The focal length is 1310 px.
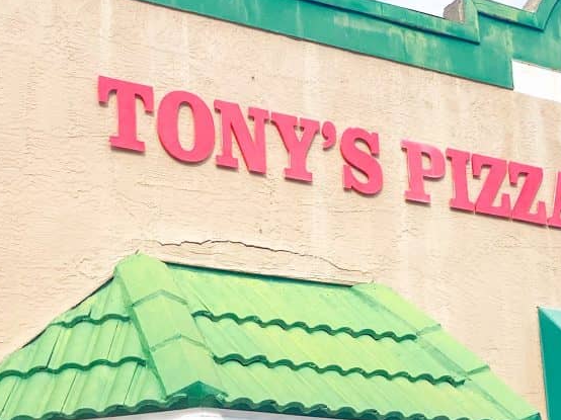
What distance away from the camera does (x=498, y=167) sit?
12.0 meters

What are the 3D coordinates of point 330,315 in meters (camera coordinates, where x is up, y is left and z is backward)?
(-0.81, -0.39, -10.03)

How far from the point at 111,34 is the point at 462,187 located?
345cm

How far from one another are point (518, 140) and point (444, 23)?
1.30m

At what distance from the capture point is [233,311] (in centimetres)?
935

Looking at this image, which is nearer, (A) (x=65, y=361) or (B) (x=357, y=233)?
(A) (x=65, y=361)

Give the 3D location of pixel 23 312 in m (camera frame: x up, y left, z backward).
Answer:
(-0.73, 1.82, -9.37)

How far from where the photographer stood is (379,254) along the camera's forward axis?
11076 mm

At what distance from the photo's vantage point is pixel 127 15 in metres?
10.4

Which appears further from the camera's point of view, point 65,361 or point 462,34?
point 462,34

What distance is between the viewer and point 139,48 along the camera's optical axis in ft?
33.9

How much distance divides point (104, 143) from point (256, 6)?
1.93 m

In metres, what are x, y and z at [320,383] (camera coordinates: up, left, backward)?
(-1.19, -0.27, -8.96)

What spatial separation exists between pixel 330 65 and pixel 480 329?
8.70 feet

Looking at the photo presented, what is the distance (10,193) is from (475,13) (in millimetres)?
5016

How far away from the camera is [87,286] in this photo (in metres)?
9.66

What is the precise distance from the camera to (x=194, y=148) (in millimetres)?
10315

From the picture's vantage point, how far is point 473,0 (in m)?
12.3

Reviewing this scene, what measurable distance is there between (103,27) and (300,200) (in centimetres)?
210

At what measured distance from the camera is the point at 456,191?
11632 mm

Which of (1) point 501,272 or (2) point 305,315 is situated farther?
(1) point 501,272
